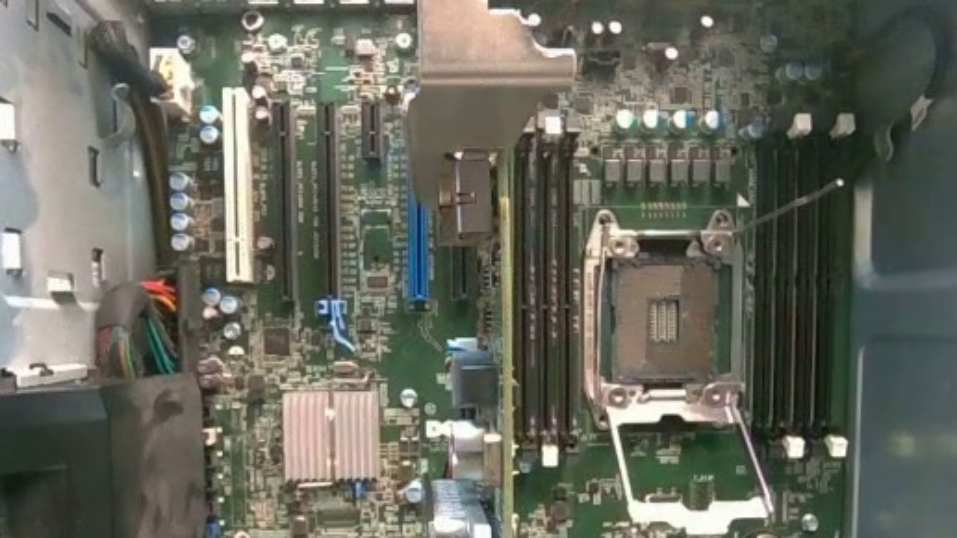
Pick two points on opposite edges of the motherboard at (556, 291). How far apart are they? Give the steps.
Actual size ≈ 30.4 cm
Endpoints: (202, 295), (846, 289)
Size in the image = √((846 - 202)² + (295 - 289)²) = 644 px
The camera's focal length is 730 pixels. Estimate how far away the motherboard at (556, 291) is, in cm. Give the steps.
Distance = focal length · actual size / size in the image = 730 · 30.4 / 644 = 34.5 cm
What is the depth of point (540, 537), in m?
0.353
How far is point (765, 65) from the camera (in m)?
0.340
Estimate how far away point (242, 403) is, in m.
0.345
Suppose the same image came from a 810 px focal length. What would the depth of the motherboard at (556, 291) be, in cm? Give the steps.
Distance = focal length · actual size / size in the image = 810 · 30.4 / 644 = 38.2 cm
